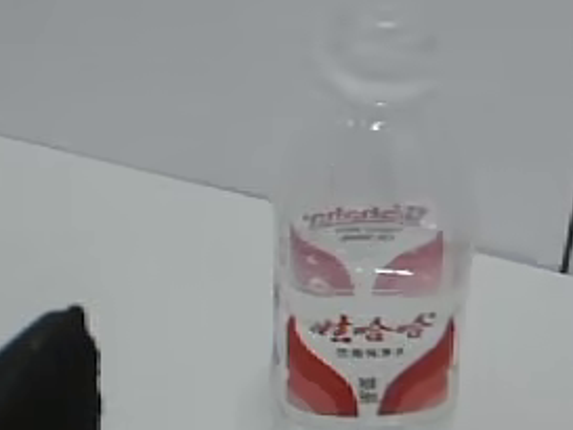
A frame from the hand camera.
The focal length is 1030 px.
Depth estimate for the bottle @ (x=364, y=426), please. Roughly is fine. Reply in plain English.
It's about 32 centimeters away.
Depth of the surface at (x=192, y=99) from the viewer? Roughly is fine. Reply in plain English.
It's about 61 centimeters away.
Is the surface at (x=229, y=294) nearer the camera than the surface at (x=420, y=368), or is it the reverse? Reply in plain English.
The surface at (x=420, y=368), by the look of it.
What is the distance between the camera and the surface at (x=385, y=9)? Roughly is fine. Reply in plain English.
Its depth is about 53 centimeters.
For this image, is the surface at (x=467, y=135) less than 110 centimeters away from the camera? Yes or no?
Yes.
